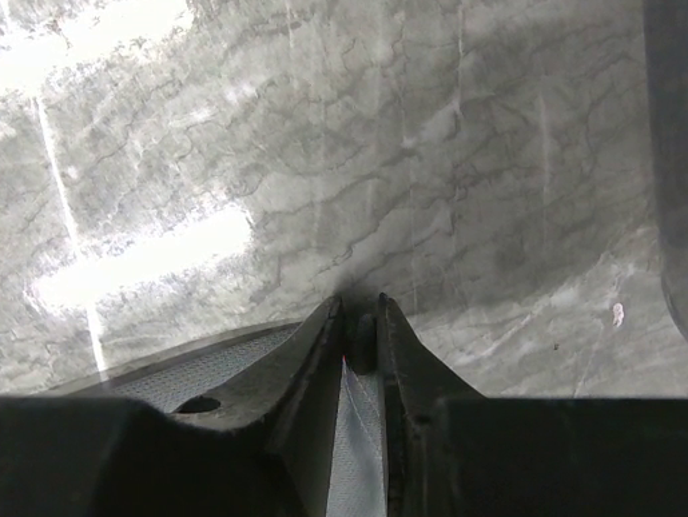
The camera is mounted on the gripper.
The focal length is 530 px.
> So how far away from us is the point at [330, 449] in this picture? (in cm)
12.0 centimeters
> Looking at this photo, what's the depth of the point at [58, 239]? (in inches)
5.5 inches
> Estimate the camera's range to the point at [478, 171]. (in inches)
5.3 inches
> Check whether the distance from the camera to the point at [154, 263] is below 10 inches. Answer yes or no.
Yes
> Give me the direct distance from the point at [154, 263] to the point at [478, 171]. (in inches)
3.5 inches
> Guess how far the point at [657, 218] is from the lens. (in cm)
14.1 centimeters
